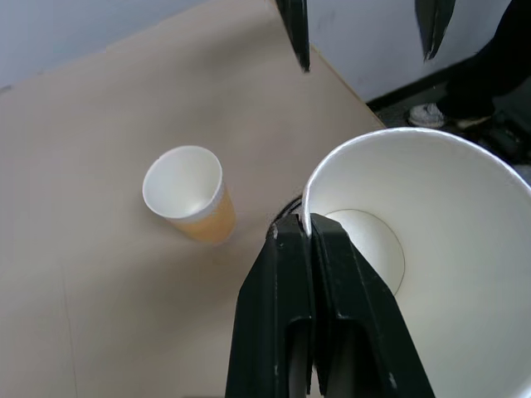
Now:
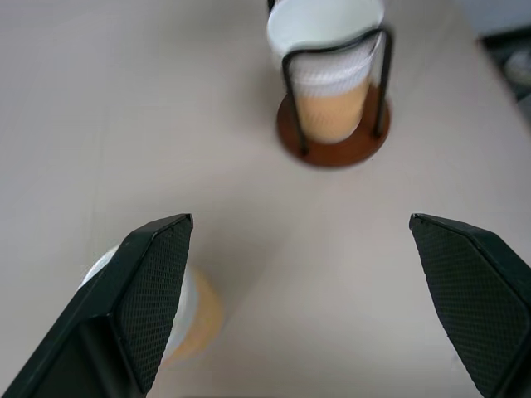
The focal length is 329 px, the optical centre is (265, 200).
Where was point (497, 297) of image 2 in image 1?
on the gripper
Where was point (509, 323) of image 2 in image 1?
on the gripper
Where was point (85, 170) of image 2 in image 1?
out of view
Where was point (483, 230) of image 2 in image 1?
on the gripper
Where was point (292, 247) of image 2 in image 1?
out of view
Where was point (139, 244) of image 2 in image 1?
on the gripper
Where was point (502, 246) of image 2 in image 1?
on the gripper
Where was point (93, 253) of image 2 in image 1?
out of view
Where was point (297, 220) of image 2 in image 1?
out of view
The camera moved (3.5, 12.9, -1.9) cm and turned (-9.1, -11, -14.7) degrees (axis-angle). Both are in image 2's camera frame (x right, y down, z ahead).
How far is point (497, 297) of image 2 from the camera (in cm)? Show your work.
In image 1: it moves with the camera, so can't triangulate
Estimated depth ≈ 6.5 cm
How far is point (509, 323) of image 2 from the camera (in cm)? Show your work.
In image 1: it moves with the camera, so can't triangulate
Estimated depth ≈ 6.2 cm
